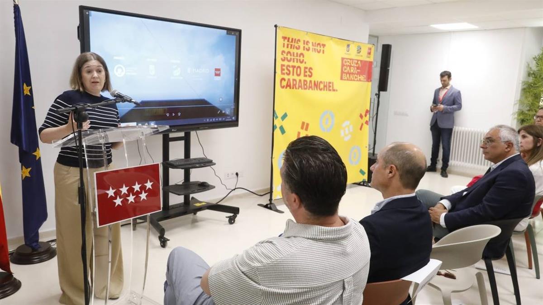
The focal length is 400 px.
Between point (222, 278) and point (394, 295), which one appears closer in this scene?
point (222, 278)

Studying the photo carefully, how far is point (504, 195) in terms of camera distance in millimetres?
2379

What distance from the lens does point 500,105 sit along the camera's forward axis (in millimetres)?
6309

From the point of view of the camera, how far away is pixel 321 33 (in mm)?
5336

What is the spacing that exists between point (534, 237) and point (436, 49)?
4.58 m

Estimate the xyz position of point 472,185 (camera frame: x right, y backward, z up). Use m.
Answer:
(1.45, -2.91, -0.24)

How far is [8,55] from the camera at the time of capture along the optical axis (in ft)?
9.59

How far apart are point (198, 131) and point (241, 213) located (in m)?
0.98

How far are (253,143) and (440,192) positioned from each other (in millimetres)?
2719

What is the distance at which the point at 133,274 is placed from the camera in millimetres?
2143

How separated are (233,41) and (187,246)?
77.4 inches

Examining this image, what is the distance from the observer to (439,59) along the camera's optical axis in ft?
22.5

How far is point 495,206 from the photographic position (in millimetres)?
2396

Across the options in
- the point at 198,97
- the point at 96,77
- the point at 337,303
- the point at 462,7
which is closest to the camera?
the point at 337,303

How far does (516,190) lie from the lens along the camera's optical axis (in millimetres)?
2355

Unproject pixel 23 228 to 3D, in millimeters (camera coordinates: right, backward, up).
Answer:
(-1839, -2992, -568)

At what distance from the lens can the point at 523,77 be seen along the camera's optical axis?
619 centimetres

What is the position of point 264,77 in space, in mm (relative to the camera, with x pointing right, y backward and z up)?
(-77, -4754, 881)

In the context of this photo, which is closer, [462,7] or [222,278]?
[222,278]

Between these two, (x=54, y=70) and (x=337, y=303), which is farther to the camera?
(x=54, y=70)

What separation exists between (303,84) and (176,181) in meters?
1.75

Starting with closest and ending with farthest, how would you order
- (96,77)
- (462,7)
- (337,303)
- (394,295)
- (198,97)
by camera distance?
(337,303) < (394,295) < (96,77) < (198,97) < (462,7)

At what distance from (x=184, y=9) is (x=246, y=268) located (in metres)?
3.37
